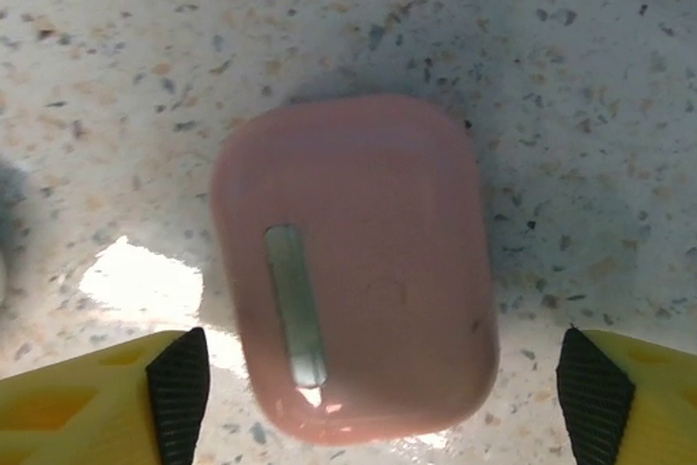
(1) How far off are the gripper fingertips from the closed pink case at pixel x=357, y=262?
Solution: 2.1 centimetres
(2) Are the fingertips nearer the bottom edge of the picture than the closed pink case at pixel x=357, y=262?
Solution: yes
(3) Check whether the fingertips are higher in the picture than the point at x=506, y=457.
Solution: yes
